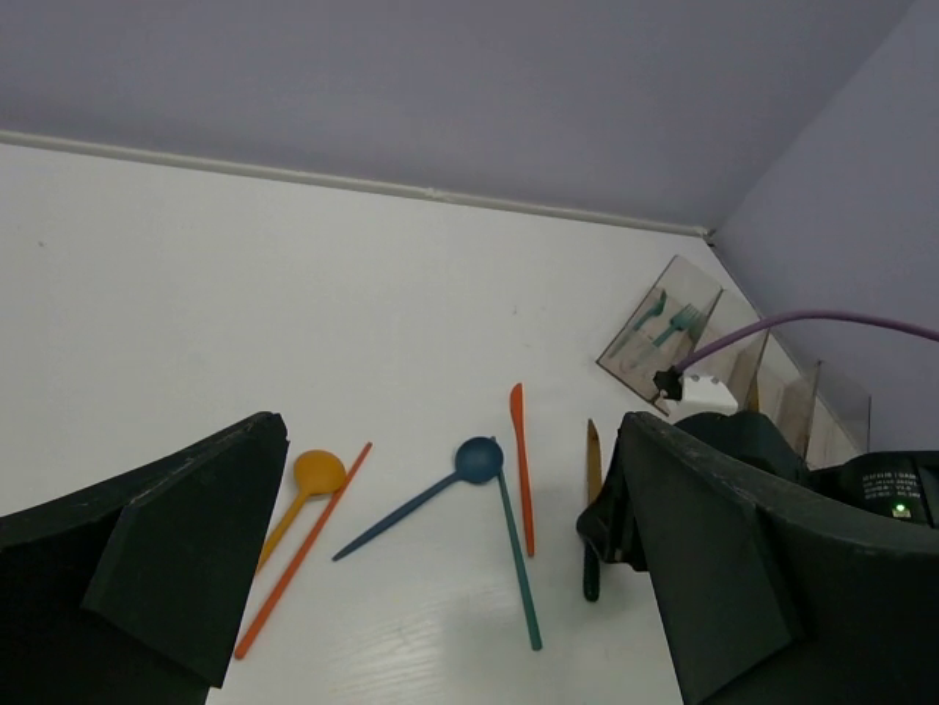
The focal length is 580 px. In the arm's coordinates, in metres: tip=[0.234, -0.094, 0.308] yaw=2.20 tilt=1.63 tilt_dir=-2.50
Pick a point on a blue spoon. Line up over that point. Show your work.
Blue spoon: pixel (477, 463)
Going straight down, the gripper lands at: (294, 691)
Offset right in the picture ≈ 0.122 m
Offset up in the picture ≈ 0.187 m
Picture right, in the arm's axes = (cos(yaw), sin(yaw)) = (cos(2.20), sin(2.20)) = (-0.589, 0.808)
Picture up, in the arm's axes = (-sin(yaw), cos(yaw)) = (-0.808, -0.589)
Move = offset right · picture right + offset up · picture up = 0.122 · (-0.589, 0.808) + 0.187 · (-0.808, -0.589) = (-0.223, -0.012) m
Goal = tip + move = (0.234, -0.094) + (-0.223, -0.012) = (0.011, -0.106) m
Distance to move = √((-0.223)² + (-0.012)²) = 0.223 m
Lined up to begin with (within 0.02 m)? 0.223 ≥ 0.02, so no
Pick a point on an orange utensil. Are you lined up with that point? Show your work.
Orange utensil: pixel (517, 404)
Going straight down, the gripper lands at: (294, 691)
Offset right in the picture ≈ 0.170 m
Offset up in the picture ≈ 0.272 m
Picture right, in the arm's axes = (cos(yaw), sin(yaw)) = (cos(2.20), sin(2.20)) = (-0.589, 0.808)
Picture up, in the arm's axes = (-sin(yaw), cos(yaw)) = (-0.808, -0.589)
Move = offset right · picture right + offset up · picture up = 0.170 · (-0.589, 0.808) + 0.272 · (-0.808, -0.589) = (-0.320, -0.023) m
Goal = tip + move = (0.234, -0.094) + (-0.320, -0.023) = (-0.086, -0.117) m
Distance to move = √((-0.320)² + (-0.023)²) = 0.321 m
Lined up (within 0.02 m)? 0.321 ≥ 0.02, so no
